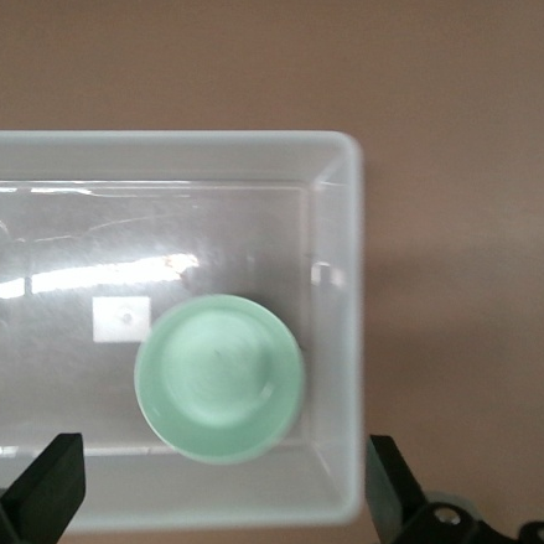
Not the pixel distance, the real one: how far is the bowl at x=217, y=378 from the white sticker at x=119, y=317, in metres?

The distance is about 0.09m.

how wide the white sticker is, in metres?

Best guess: 0.05m.

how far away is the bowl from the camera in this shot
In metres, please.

That's 0.39m.

